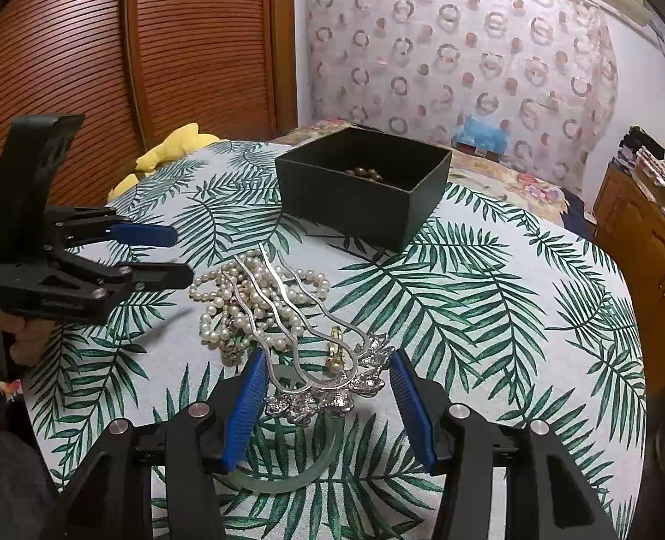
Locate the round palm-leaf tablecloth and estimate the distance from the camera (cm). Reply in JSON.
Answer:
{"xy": [492, 297], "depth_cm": 18.9}

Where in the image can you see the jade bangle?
[284, 477]

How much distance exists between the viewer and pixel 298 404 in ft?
0.365

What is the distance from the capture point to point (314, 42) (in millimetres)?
1727

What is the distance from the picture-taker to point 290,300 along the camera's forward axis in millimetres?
188

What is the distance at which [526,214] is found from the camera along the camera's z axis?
277mm

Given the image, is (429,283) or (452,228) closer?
(429,283)

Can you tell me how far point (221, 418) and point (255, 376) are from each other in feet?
0.090

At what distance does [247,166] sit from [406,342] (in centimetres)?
32.6

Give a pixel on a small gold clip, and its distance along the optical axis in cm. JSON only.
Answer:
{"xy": [335, 348], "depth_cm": 16.1}

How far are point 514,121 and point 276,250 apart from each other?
2.025m

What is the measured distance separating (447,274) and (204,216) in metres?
0.242

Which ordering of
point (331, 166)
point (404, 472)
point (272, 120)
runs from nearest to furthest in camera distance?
point (404, 472), point (331, 166), point (272, 120)

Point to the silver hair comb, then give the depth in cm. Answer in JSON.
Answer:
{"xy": [326, 389], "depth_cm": 11.2}

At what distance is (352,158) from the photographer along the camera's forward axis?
322mm

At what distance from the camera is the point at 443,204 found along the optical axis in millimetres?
286

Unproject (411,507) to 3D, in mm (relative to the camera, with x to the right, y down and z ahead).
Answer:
(38, 111, 95)

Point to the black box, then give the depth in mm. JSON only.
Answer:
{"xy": [363, 186], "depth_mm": 203}

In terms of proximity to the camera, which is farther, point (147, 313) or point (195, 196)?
point (195, 196)

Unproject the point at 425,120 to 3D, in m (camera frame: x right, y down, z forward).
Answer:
(0.669, -1.093, 1.781)

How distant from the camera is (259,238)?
24.3 cm

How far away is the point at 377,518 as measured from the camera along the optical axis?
92 millimetres
